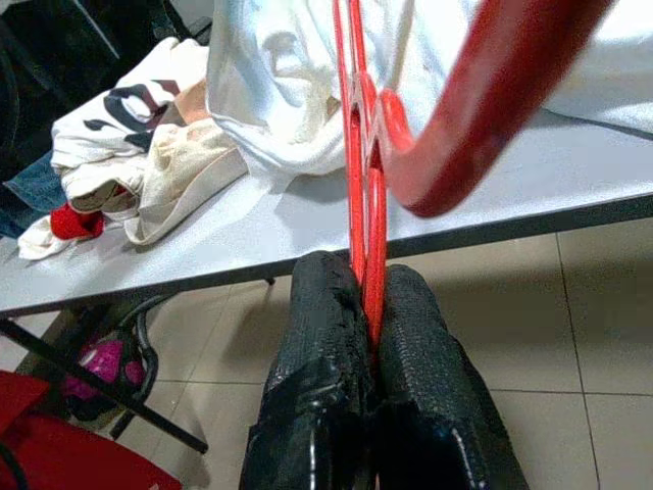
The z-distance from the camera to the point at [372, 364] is 67 millimetres.
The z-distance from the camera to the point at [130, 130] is 510 millimetres.
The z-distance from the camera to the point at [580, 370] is 782 millimetres.
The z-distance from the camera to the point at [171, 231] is 429 millimetres.
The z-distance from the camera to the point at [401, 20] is 226 millimetres.
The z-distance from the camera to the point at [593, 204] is 200 millimetres.
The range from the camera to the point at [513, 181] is 234 millimetres.
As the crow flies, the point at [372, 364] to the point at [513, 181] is 202 millimetres.
